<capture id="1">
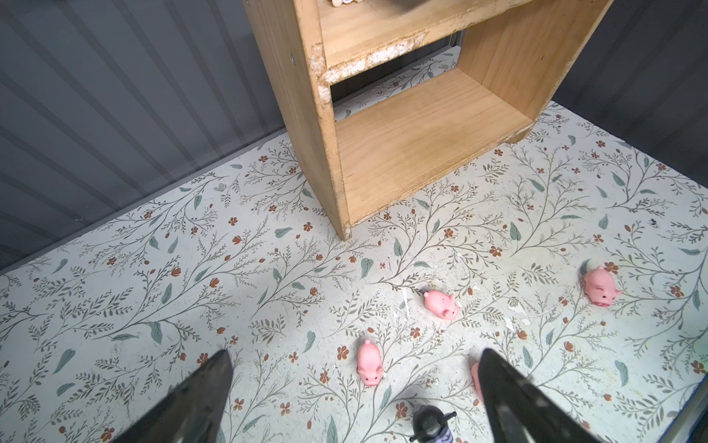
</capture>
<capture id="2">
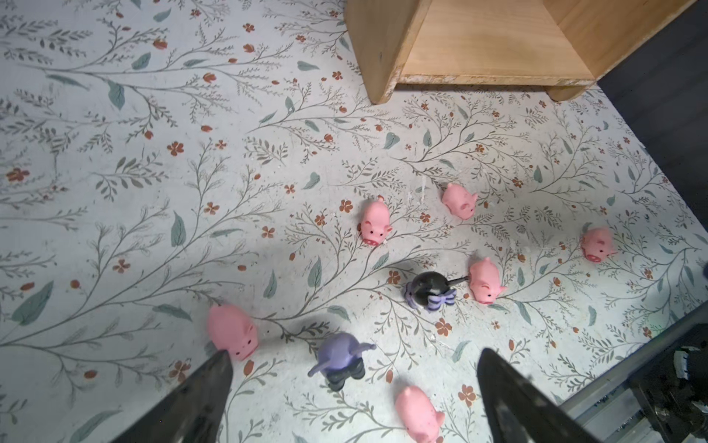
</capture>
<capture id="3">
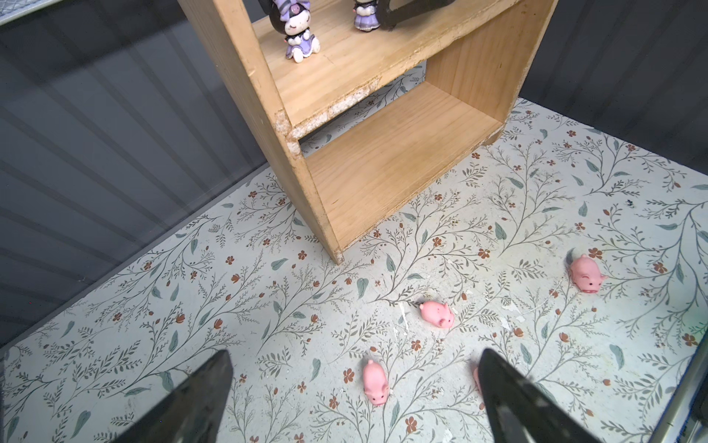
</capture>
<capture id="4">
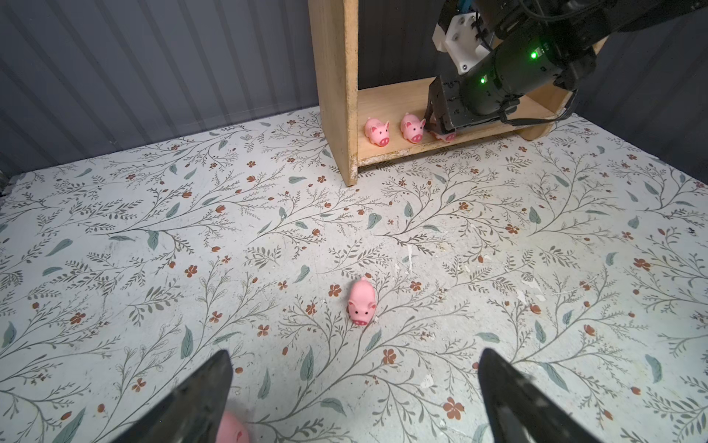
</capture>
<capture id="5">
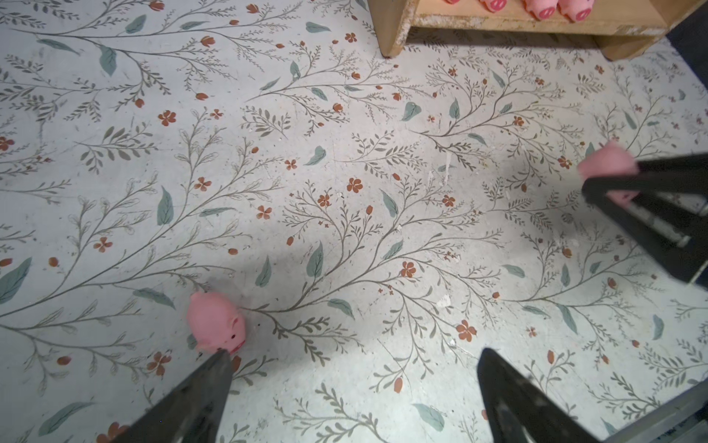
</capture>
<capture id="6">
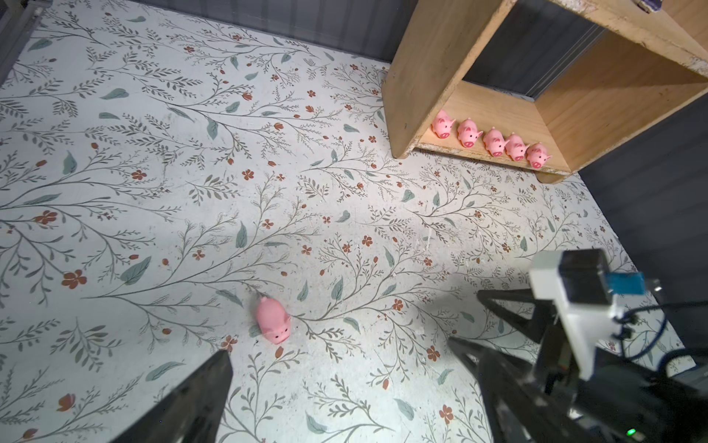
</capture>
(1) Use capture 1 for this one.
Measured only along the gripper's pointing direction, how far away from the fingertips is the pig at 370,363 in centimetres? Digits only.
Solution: 14.5
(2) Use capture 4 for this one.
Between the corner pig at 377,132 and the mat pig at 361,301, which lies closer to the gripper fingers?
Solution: mat pig
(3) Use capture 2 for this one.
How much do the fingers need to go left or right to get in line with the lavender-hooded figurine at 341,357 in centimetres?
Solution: 0.8 to the left
